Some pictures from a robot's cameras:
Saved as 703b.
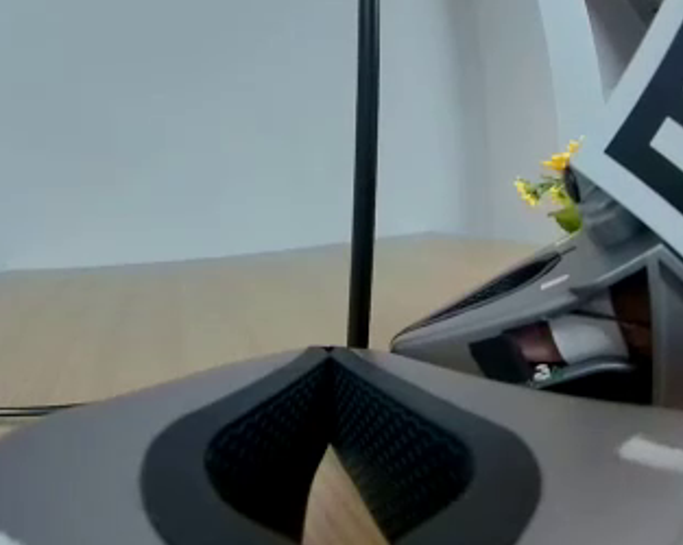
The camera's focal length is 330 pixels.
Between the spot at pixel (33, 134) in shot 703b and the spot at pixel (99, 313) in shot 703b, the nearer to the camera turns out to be the spot at pixel (99, 313) in shot 703b.
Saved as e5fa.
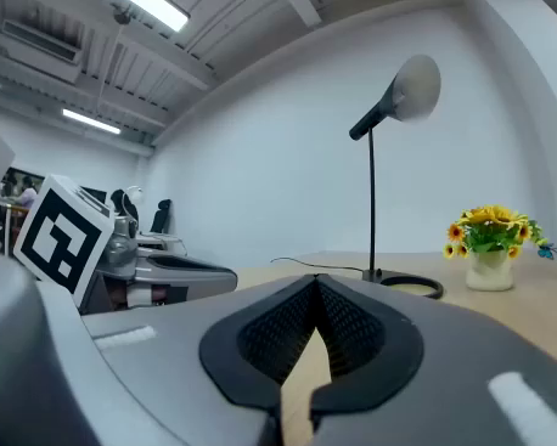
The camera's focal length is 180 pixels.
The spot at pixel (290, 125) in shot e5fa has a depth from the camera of 1327 mm.
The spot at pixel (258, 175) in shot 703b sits 622 mm from the camera.
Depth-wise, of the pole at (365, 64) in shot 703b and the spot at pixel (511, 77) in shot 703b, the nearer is the pole at (365, 64) in shot 703b.
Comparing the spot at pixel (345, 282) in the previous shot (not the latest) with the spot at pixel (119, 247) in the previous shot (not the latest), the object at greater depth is the spot at pixel (119, 247) in the previous shot (not the latest).
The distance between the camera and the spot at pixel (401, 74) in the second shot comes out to 224 mm.
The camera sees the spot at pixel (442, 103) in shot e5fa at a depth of 613 mm.
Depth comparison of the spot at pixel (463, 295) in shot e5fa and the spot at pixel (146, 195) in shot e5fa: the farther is the spot at pixel (146, 195) in shot e5fa.
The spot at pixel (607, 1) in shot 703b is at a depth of 1679 mm.
